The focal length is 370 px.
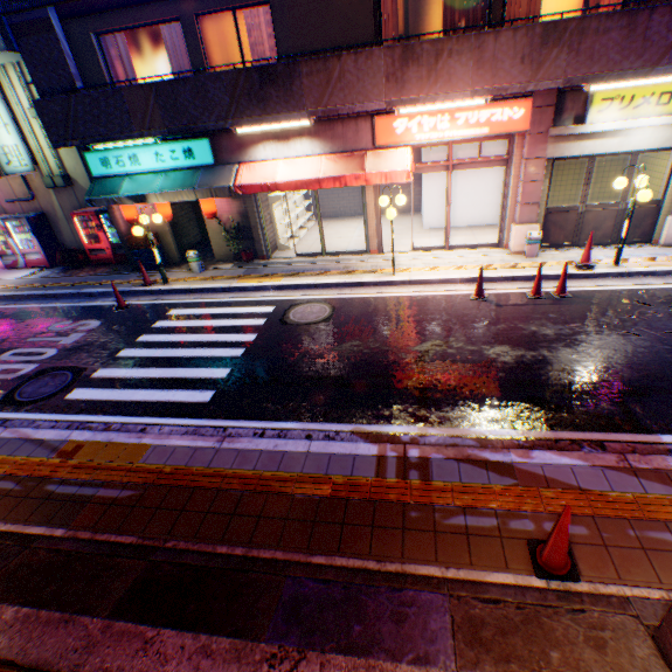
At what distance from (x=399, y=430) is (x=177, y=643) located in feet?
12.0

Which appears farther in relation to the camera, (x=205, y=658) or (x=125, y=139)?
(x=125, y=139)

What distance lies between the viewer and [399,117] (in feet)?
33.3

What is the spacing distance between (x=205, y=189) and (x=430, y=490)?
10617 millimetres

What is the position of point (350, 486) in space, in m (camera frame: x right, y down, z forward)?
(0.18, 1.93, 4.77)

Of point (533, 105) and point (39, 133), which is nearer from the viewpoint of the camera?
point (533, 105)

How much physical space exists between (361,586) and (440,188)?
13496 mm

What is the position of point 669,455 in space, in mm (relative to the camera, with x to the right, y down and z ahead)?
(4398, 1571, 4816)

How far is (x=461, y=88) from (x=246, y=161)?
635 centimetres

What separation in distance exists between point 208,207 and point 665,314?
12.7 meters

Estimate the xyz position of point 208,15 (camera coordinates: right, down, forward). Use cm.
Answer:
(-340, -858, 1018)

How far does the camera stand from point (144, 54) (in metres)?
11.2

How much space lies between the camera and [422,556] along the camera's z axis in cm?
390

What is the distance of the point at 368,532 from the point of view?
4.21 m

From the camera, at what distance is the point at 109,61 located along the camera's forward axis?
1136cm

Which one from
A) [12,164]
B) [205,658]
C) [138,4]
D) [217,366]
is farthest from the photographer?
[12,164]

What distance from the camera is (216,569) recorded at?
3.99 m

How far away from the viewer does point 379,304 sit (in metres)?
9.83

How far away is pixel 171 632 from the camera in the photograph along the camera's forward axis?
337cm

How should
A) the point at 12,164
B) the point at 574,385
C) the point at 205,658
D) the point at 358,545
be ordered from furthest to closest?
the point at 12,164
the point at 574,385
the point at 358,545
the point at 205,658

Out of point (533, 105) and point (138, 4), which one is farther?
point (138, 4)

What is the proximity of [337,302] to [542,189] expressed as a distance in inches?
260

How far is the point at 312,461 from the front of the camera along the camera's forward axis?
5215mm
